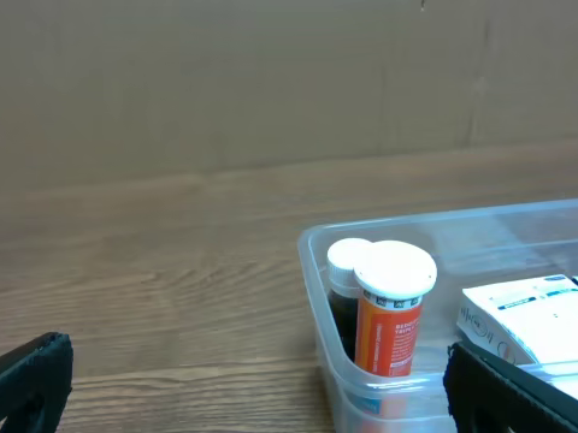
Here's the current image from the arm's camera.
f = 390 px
**The gripper tips — how far from the orange-labelled bottle near 391,308? Reply in plain English.**
3 in away.

**Distance, please: fingertips to the container near 319,302. Reply in plain English.**
5 in away.

**gripper has to go right for the white box near 534,315?**
yes

**In gripper-forward terms, how far away is the white box near 534,315 from the tips? Reply in plain English.**
Estimated 5 in.

